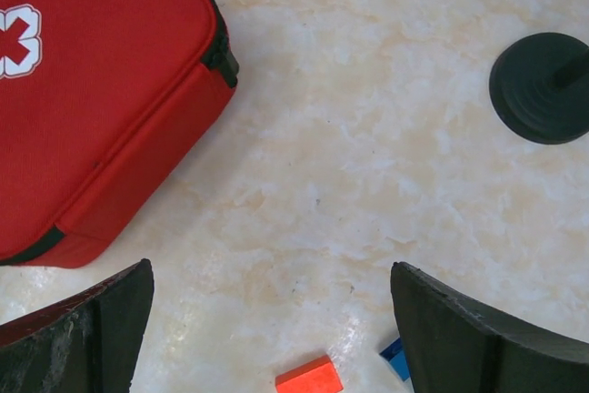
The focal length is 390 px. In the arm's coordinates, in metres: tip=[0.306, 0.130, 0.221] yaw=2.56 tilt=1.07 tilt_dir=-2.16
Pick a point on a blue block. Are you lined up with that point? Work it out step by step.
Blue block: pixel (393, 354)
Going straight down, the gripper lands at: (272, 282)
Gap right in the image ≈ 0.102 m
Gap up in the image ≈ -0.060 m
Image right, in the arm's axes = (cos(yaw), sin(yaw)) = (cos(2.56), sin(2.56)) = (-0.836, 0.549)
Image up, in the arm's axes = (-sin(yaw), cos(yaw)) = (-0.549, -0.836)
Move = gap right × image right + gap up × image up = 0.102 × (-0.836, 0.549) + (-0.060) × (-0.549, -0.836) = (-0.052, 0.106) m
Goal = tip + move = (0.306, 0.130) + (-0.052, 0.106) = (0.254, 0.236) m
Length of the move = √((-0.052)² + 0.106²) = 0.118 m
Lined up (within 0.02 m)? 0.118 ≥ 0.02, so no
